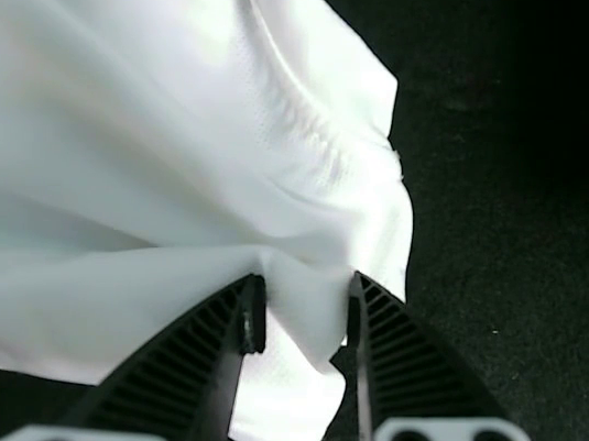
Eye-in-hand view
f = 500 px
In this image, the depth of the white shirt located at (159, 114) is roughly 5.3in.
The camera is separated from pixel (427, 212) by 6.0in.
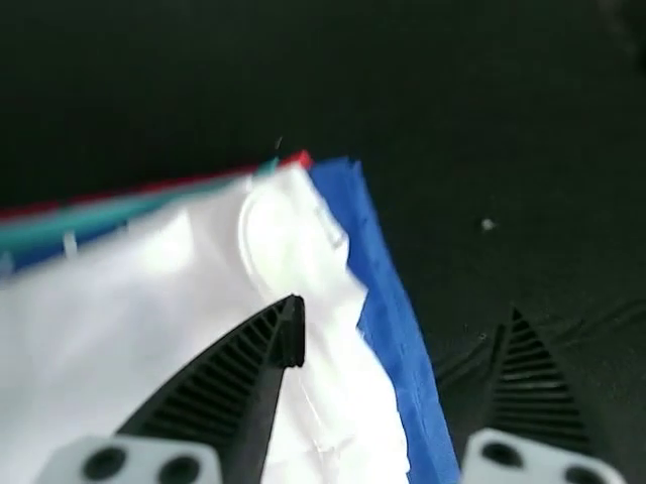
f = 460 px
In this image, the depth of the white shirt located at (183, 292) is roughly 7.2in.
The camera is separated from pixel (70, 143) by 9.6in.
